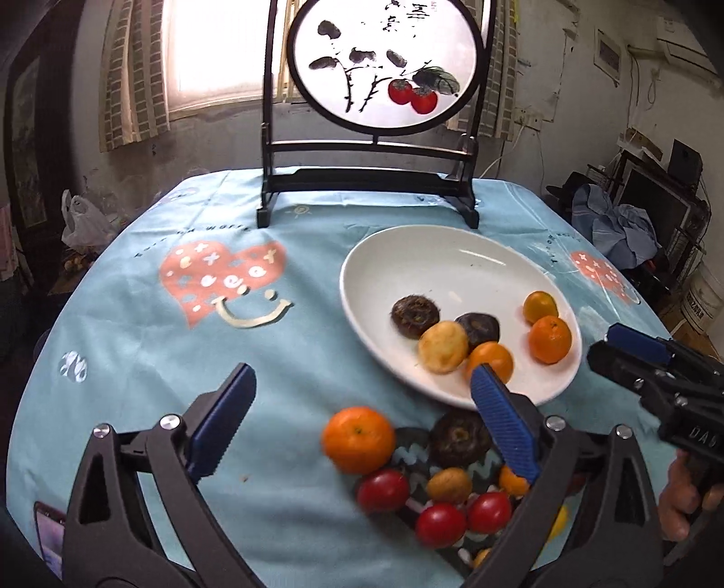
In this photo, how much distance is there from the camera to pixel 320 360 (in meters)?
0.218

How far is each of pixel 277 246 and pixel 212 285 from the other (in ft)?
0.306

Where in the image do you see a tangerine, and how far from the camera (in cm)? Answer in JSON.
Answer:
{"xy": [359, 439], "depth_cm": 14.4}

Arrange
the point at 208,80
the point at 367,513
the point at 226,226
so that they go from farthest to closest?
the point at 208,80 > the point at 226,226 > the point at 367,513

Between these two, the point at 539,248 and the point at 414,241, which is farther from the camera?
the point at 539,248

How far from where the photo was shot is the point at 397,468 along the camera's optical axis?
0.156m

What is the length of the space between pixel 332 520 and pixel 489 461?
11.8 cm

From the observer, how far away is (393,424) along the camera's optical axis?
179mm

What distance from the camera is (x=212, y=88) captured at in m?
0.743

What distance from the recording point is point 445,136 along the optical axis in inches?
38.07

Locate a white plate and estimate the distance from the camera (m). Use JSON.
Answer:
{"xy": [407, 263], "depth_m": 0.320}

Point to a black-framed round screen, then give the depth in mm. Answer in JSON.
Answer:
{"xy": [385, 64], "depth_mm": 320}

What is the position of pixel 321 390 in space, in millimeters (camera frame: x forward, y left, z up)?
(197, 30, -77)

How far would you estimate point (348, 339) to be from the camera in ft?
0.782

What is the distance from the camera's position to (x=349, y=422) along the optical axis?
0.152 m

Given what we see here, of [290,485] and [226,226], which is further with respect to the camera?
[226,226]

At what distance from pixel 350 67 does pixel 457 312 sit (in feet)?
1.254

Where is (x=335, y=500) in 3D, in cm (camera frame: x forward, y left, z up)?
(13.7, 1.7, -13.4)

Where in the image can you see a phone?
(50, 529)

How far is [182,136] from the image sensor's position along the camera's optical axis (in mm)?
809

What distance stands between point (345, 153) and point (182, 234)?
0.780 m
